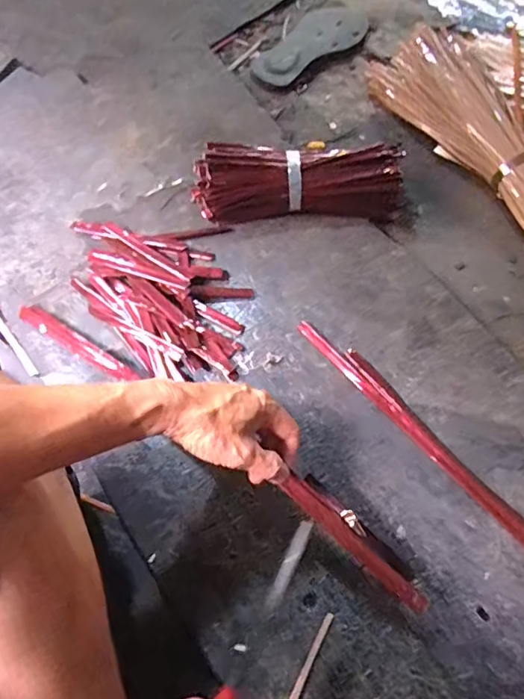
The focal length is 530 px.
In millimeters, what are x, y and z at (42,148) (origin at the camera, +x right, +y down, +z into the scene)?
(-289, -264, 702)

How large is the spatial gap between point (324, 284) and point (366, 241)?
7.9 centimetres

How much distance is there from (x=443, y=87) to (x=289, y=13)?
31.4 centimetres

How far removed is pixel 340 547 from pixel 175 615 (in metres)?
0.161

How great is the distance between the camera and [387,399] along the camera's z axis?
1.823 feet

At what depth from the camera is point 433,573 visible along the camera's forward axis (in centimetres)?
48.5

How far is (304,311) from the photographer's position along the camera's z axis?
60.3cm

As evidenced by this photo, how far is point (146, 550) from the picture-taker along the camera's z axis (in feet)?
1.630

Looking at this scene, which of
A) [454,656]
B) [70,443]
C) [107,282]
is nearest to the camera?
[70,443]

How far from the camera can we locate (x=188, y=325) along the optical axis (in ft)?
1.945

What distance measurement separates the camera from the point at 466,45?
2.565 ft

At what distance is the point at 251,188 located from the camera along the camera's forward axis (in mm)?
626

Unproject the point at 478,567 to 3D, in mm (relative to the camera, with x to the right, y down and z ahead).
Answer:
(197, 198, 484)

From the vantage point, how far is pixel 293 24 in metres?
0.871

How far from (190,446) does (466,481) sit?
0.935 feet

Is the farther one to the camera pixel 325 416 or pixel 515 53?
pixel 515 53

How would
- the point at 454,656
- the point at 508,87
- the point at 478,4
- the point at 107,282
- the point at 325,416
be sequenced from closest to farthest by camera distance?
the point at 454,656
the point at 325,416
the point at 107,282
the point at 508,87
the point at 478,4

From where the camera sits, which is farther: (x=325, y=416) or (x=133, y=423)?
(x=325, y=416)

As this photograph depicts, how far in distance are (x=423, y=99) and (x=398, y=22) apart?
0.745 feet

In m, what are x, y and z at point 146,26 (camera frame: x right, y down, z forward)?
(-0.178, -0.498, 0.823)

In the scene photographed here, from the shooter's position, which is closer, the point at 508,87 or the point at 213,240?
the point at 213,240

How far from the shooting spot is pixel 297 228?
0.657 metres

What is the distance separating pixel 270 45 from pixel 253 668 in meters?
0.844
